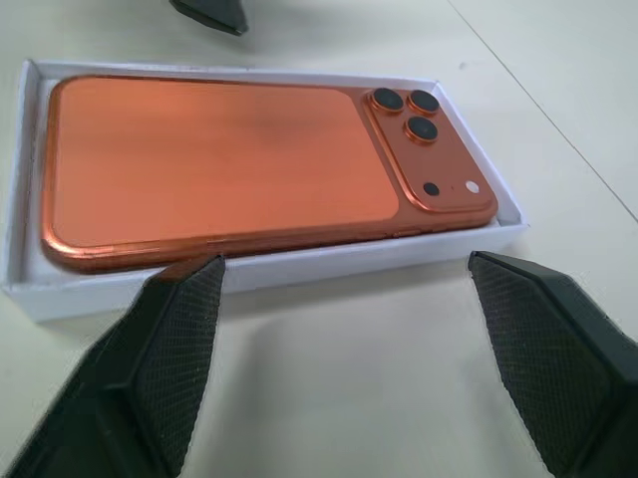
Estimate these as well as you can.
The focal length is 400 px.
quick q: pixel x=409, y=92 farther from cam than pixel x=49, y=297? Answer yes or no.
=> yes
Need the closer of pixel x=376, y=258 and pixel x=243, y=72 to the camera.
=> pixel x=376, y=258
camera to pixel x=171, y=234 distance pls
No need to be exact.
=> 0.11 m
